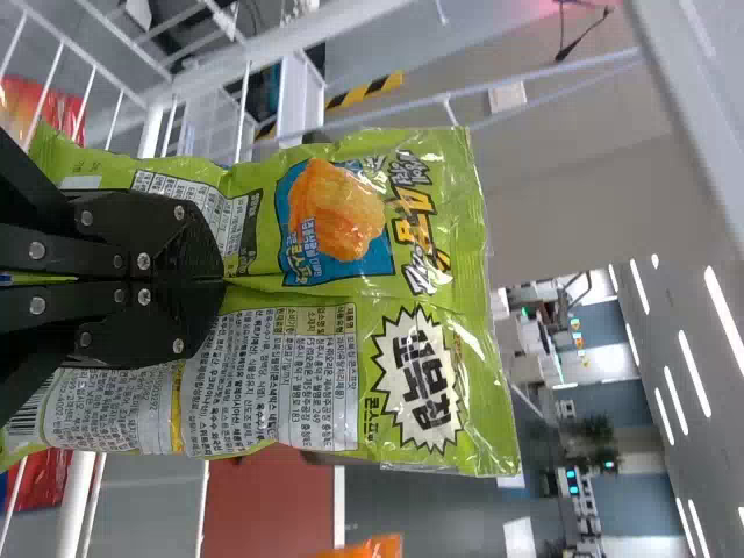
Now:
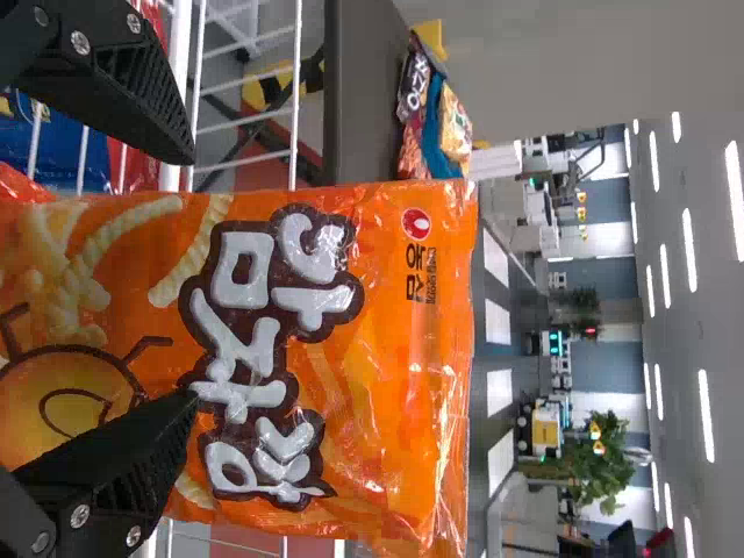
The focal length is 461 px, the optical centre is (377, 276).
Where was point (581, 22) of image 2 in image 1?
[543, 188]
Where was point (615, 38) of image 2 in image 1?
[576, 199]
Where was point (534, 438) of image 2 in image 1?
out of view
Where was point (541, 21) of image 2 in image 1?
[505, 189]
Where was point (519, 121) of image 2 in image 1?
[499, 271]
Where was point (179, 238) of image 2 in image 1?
out of view
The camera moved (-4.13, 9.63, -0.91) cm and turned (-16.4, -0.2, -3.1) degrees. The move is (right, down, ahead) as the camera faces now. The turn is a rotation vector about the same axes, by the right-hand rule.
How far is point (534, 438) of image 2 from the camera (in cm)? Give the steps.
In image 1: out of view, so can't triangulate
Depth: about 679.6 cm
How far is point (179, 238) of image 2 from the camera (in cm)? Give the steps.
In image 1: out of view, so can't triangulate
Depth: about 18.2 cm
